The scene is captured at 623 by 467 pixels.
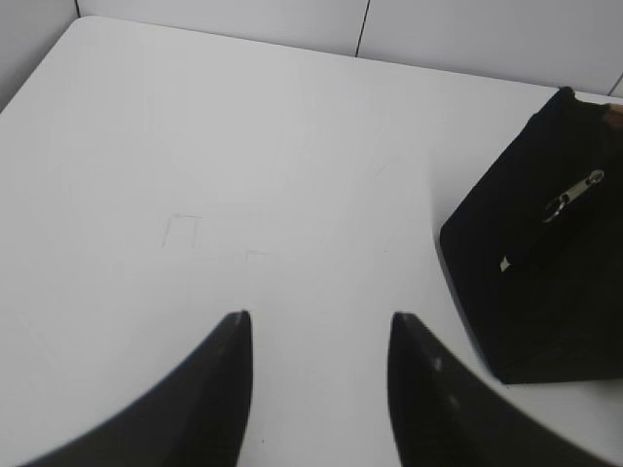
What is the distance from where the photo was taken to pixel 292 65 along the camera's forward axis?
71.4cm

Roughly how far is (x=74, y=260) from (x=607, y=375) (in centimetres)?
45.9

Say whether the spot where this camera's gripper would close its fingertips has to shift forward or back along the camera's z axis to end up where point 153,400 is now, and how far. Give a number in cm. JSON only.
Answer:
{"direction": "back", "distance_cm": 4.1}

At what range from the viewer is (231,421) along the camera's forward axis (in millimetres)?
97

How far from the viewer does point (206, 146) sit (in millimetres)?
562

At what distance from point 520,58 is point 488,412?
0.77m

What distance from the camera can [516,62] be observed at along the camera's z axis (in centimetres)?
73.6

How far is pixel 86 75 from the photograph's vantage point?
2.088 feet

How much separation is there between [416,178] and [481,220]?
151mm

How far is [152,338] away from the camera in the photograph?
0.39m

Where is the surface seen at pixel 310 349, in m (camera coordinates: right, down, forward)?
(-0.004, 0.107, 0.396)

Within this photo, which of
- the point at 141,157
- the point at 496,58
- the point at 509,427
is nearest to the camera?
the point at 509,427

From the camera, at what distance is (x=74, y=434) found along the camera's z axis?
33.3 centimetres

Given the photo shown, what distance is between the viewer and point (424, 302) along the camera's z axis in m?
0.44

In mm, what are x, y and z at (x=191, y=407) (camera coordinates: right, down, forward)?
(-20, 30, 76)

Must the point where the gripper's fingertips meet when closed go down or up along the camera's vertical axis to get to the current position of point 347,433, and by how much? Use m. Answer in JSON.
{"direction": "down", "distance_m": 0.124}

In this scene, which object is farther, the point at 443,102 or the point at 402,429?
the point at 443,102

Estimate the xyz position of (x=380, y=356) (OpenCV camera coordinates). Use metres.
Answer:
(0.055, 0.113, 0.398)

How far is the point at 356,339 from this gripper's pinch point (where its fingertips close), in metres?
0.30

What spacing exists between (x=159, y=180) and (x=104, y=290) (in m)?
0.14

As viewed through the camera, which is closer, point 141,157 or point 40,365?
point 40,365

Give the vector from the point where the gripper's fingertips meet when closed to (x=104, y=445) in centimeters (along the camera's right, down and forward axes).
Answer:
(-3.1, -0.2, -5.4)

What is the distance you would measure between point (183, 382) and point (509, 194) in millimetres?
358

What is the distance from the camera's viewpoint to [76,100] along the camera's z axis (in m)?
0.59

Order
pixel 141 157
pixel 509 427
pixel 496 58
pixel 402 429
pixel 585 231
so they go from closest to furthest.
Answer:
pixel 509 427 → pixel 402 429 → pixel 585 231 → pixel 141 157 → pixel 496 58

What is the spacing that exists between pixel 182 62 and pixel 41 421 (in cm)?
50.5

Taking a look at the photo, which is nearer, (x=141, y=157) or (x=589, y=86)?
(x=141, y=157)
